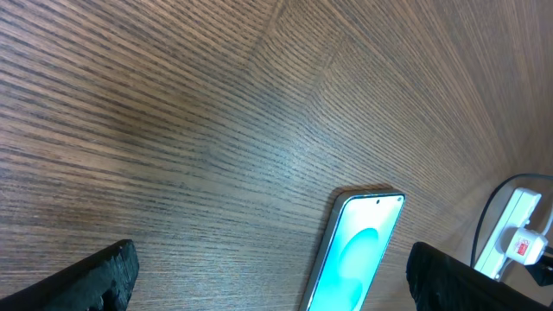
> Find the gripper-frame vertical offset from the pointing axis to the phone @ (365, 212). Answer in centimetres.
4.2 centimetres down
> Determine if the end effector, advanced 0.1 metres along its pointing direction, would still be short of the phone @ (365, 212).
no
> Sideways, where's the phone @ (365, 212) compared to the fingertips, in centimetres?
5.9 centimetres to the right
